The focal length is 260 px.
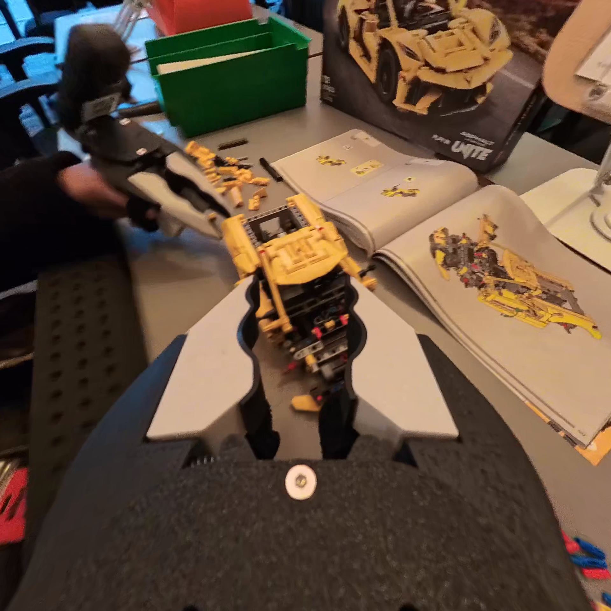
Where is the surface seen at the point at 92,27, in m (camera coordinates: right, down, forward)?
(-0.165, -0.214, 0.198)

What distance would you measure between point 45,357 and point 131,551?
0.313m

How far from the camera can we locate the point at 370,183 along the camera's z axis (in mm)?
380

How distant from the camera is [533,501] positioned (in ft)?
0.165

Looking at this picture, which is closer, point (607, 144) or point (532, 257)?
point (532, 257)

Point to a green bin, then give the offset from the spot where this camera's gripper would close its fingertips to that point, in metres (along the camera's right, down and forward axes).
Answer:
(231, 73), offset (-0.130, -0.396, 0.301)

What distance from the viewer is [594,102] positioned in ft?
0.753

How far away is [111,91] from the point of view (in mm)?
240

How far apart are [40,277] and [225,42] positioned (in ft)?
2.017

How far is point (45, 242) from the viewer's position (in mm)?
310

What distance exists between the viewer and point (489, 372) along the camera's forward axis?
241 mm

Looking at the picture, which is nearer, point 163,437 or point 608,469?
point 163,437

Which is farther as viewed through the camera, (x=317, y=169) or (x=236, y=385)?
(x=317, y=169)

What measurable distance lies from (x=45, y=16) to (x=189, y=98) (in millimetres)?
2746

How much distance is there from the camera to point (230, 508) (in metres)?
0.046

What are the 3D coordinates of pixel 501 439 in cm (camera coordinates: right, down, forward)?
(4.6, 3.2, 6.0)

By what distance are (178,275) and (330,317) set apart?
0.208m

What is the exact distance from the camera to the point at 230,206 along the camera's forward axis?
39.5 centimetres
